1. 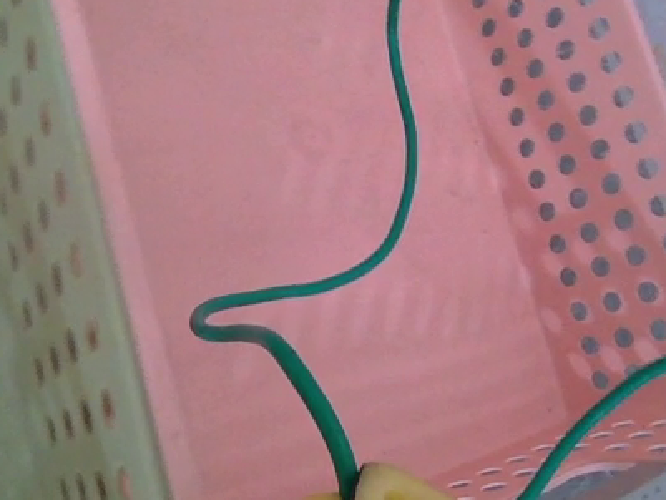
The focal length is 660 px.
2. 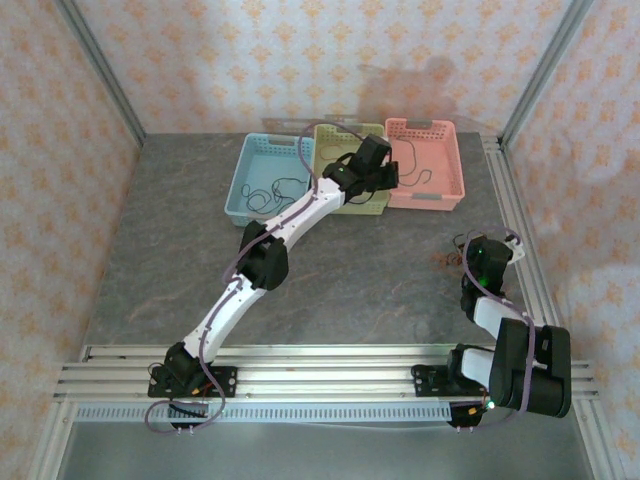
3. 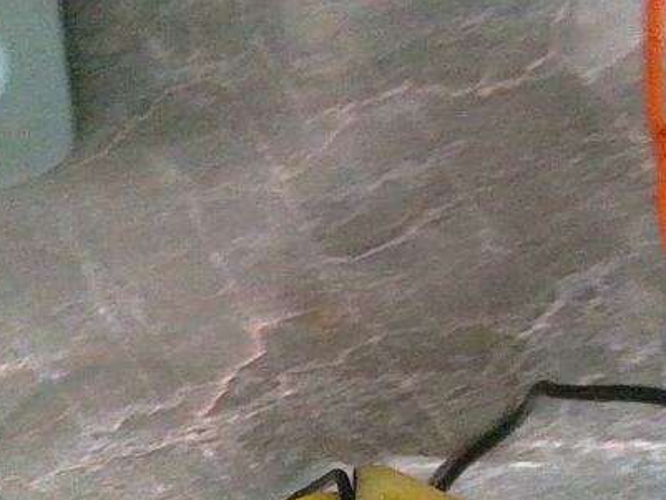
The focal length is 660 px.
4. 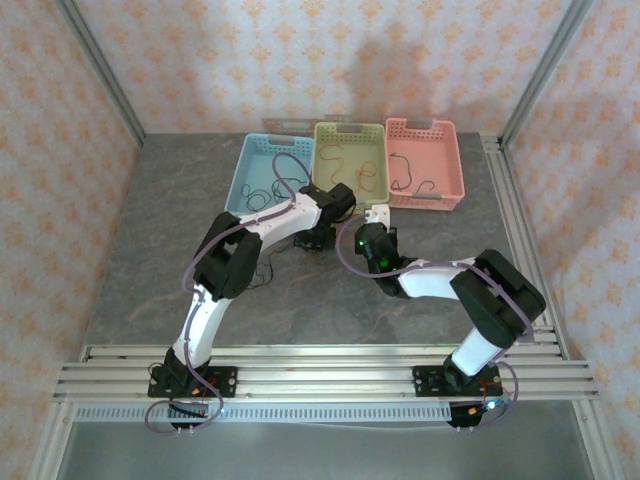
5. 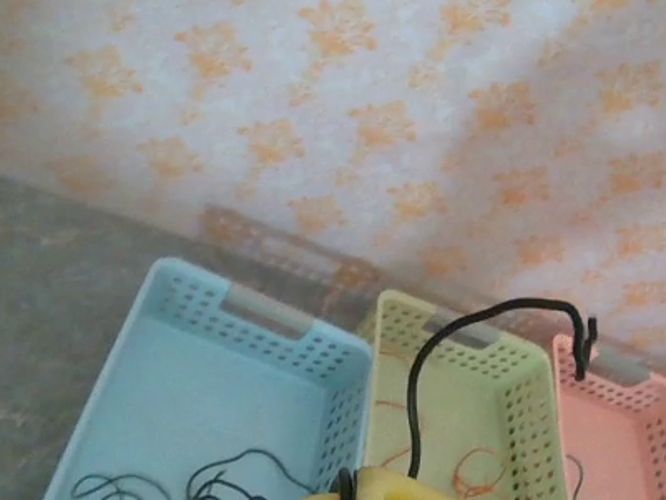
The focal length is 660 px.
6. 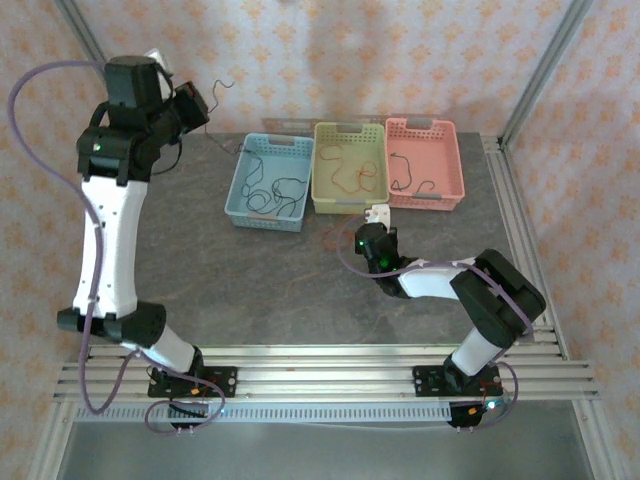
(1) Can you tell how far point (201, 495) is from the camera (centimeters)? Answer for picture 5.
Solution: 52.4
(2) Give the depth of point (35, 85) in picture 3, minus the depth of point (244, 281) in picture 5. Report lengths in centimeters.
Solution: -57.7
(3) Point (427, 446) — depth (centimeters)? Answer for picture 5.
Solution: 64.5
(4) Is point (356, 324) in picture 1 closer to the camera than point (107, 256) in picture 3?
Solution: Nope
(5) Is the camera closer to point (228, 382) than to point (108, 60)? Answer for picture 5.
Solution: Nope
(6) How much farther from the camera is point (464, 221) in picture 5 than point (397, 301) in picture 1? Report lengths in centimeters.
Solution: 36.8
